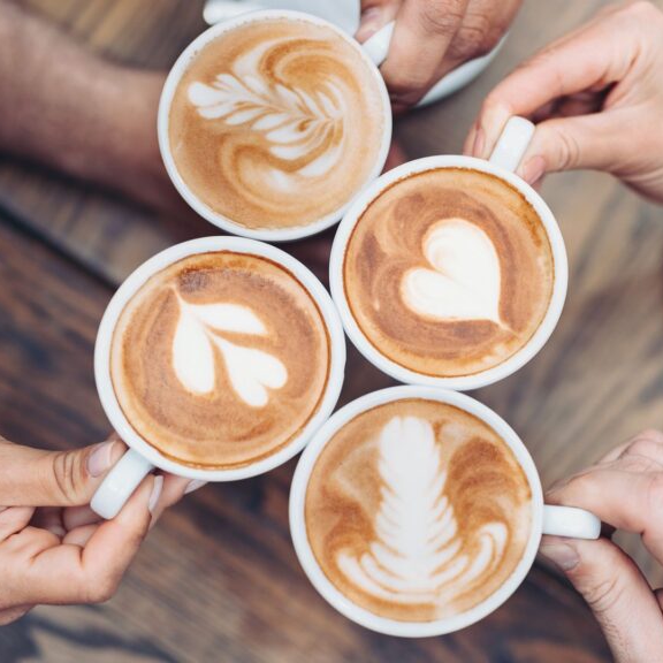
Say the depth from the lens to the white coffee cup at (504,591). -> about 17.3 inches
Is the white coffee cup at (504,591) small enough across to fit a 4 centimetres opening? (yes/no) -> no
